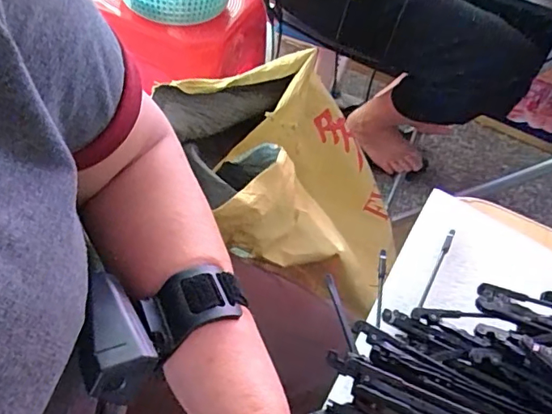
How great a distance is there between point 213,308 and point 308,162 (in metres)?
0.560

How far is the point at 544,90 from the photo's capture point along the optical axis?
1455 millimetres

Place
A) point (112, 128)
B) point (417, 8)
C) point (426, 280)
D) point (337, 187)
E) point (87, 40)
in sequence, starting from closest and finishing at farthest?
point (87, 40)
point (112, 128)
point (426, 280)
point (337, 187)
point (417, 8)

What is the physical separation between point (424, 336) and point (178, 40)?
689 mm

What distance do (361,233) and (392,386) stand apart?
589mm

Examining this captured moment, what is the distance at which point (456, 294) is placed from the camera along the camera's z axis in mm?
361

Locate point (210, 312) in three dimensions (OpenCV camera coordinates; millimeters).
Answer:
(-35, 56, 270)

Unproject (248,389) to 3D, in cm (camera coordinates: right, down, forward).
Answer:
(-1.4, 8.9, 25.0)

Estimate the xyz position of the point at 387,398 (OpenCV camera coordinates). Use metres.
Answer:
(0.056, 0.097, 0.265)

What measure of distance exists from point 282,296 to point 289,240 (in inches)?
2.72

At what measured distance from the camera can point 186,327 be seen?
0.268m

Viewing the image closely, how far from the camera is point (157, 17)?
0.816 m

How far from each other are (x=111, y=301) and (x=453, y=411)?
0.608ft

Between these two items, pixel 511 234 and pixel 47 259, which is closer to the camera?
pixel 47 259

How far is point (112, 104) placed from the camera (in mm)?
277

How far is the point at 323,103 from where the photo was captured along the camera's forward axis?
0.773 meters

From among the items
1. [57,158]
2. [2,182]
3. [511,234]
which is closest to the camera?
[2,182]

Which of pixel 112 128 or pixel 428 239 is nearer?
pixel 112 128

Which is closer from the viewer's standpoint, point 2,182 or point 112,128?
point 2,182

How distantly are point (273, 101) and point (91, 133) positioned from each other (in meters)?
0.487

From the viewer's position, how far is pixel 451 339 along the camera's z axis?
30.6 centimetres

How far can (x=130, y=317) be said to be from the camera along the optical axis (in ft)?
0.877

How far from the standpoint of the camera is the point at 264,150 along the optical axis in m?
0.647
